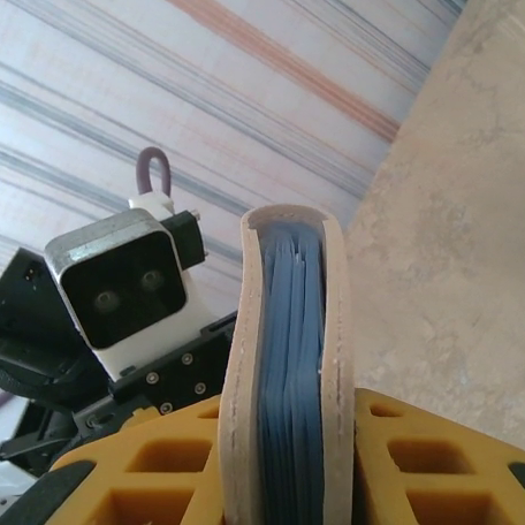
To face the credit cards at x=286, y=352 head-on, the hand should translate 0.3 cm left and 2.4 cm up.
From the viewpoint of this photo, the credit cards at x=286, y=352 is 7.3 cm away.
